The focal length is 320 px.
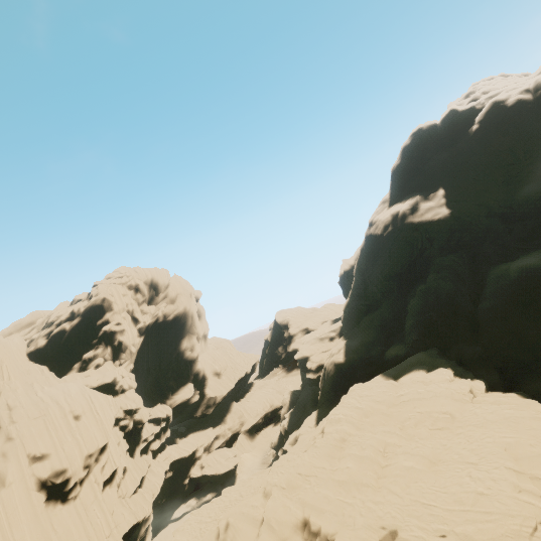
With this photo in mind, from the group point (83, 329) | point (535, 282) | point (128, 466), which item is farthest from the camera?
point (83, 329)

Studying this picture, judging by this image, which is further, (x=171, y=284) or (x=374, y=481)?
(x=171, y=284)

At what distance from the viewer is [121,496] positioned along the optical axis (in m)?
43.8

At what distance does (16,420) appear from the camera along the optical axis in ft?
126

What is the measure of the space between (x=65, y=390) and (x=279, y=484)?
33.9 meters

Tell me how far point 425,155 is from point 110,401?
62081mm

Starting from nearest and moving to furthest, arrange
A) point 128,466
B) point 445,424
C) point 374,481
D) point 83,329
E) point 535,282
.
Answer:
point 374,481 → point 445,424 → point 535,282 → point 128,466 → point 83,329

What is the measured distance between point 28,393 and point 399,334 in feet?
164

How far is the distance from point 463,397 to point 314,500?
48.9 feet

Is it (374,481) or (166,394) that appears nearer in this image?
(374,481)

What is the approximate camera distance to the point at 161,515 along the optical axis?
60.7 m

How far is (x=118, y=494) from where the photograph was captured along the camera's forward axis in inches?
1715

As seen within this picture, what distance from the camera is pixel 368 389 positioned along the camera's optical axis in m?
34.6

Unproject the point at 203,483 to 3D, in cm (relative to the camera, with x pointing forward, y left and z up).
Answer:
(6425, 1329, -4185)

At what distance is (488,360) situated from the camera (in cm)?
3370

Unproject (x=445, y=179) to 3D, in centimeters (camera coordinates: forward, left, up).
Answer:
(4567, -2508, 1298)

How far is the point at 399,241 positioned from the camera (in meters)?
44.2

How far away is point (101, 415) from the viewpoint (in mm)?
44035

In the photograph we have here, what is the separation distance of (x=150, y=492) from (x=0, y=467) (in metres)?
21.2

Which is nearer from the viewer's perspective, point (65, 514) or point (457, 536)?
point (457, 536)

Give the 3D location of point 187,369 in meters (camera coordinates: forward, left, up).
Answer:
(74.54, 18.96, -22.64)

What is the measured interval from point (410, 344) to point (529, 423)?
60.8 ft

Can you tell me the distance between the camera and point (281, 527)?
2370cm
